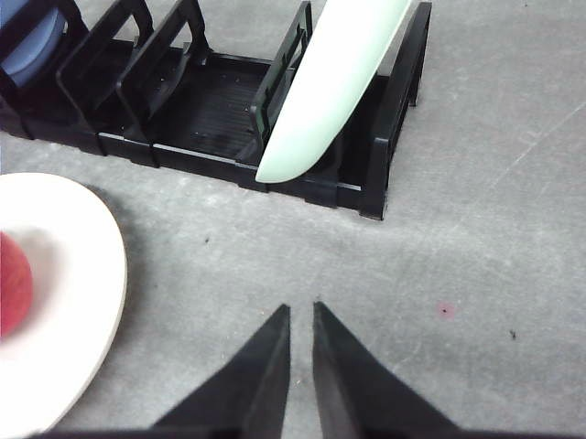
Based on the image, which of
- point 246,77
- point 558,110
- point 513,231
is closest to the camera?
point 513,231

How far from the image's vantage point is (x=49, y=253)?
294mm

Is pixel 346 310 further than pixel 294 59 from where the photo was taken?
No

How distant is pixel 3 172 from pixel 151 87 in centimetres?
14.4

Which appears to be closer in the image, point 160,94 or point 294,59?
point 294,59

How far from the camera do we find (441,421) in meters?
0.069

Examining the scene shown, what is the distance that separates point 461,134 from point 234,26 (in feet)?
0.779

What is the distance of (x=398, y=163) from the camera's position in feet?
0.971

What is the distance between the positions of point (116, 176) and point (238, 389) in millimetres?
283

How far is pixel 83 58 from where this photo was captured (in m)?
0.286

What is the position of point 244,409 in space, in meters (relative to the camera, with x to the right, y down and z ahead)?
(-0.010, 0.033, 0.072)

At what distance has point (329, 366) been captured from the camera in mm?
89

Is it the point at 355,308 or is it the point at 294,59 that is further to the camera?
the point at 294,59

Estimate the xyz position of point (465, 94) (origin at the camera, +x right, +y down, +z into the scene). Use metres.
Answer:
(0.127, -0.096, 0.321)

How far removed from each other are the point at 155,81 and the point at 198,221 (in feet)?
0.393

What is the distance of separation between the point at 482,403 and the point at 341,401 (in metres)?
0.174

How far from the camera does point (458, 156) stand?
293 millimetres

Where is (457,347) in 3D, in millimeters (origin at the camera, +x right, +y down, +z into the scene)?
(86, 72, 230)

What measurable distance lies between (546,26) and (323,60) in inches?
11.77

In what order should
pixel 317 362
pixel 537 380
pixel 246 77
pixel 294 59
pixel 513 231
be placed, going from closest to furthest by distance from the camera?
pixel 317 362
pixel 537 380
pixel 513 231
pixel 294 59
pixel 246 77

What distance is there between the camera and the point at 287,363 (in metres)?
0.107

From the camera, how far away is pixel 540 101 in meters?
0.309

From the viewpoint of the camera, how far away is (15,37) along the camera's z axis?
0.308m
